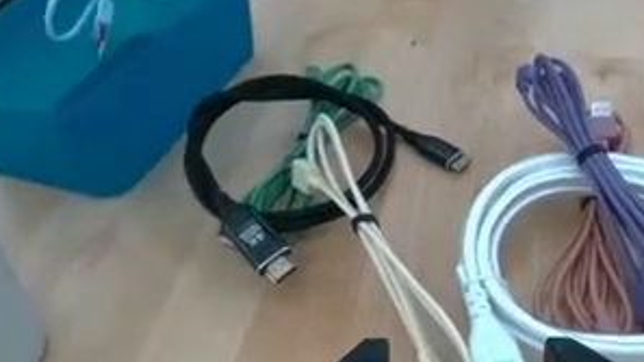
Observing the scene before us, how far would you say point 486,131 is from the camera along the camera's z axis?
402mm

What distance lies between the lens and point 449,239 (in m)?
0.344

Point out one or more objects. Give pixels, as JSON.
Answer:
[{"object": "bin", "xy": [89, 81]}]

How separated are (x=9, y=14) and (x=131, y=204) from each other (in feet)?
0.496

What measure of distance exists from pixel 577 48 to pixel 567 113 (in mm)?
136

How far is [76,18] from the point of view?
50.4 centimetres

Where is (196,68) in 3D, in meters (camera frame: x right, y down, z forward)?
(-0.074, -0.067, 0.441)

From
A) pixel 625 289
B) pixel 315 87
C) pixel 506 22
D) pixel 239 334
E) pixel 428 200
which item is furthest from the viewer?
pixel 506 22

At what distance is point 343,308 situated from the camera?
1.060 feet

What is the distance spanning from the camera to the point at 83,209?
0.410 metres

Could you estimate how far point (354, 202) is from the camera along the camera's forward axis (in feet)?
1.118

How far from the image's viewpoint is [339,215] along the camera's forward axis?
35.6 cm

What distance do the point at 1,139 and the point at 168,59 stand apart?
0.102 metres

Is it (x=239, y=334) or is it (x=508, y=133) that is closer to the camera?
(x=239, y=334)

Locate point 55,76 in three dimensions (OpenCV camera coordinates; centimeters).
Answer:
(-17.5, -6.8, 49.5)

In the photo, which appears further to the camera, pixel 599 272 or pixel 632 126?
pixel 632 126

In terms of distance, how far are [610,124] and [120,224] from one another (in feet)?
0.884

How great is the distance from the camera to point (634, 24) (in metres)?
0.461
